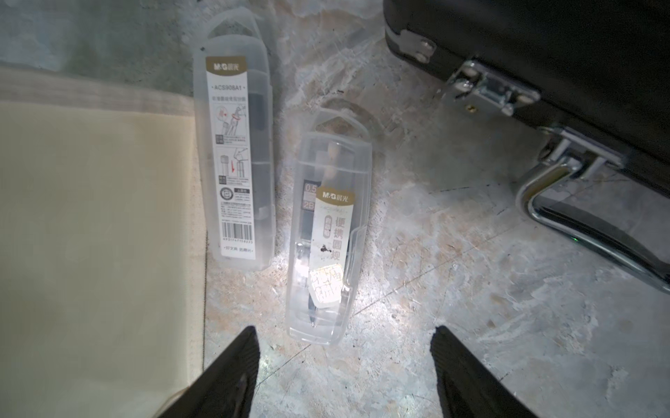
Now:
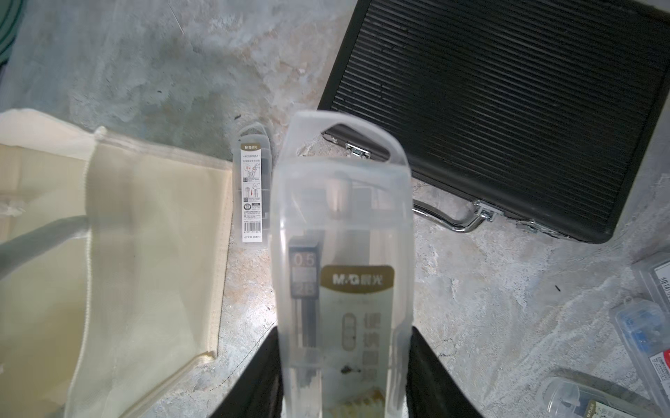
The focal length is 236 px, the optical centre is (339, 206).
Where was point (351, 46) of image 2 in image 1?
out of view
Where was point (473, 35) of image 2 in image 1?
out of view
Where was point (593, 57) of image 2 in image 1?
out of view
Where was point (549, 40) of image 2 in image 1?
out of view
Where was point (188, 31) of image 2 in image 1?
out of view
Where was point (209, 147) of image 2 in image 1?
[154, 67]
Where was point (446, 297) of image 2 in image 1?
[591, 386]
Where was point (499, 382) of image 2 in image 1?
out of view
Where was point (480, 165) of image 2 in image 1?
out of view
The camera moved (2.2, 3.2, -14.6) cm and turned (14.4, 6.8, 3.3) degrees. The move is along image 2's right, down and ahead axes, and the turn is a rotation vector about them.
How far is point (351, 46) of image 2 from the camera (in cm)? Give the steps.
In image 1: out of view, so can't triangulate
Depth by eye ≈ 23.4 cm
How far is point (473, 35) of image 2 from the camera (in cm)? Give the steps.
In image 1: out of view, so can't triangulate
Depth by eye ≈ 22.9 cm
